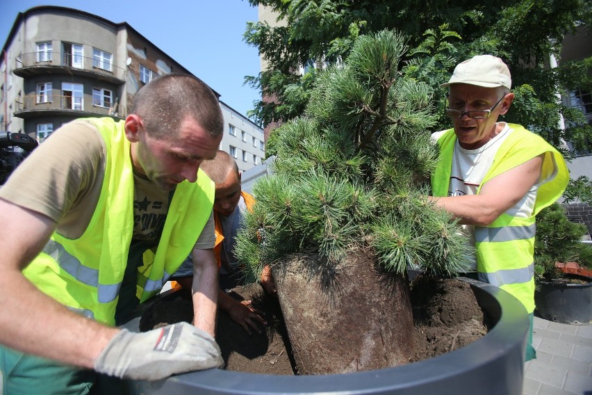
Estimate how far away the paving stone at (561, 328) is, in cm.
377.5
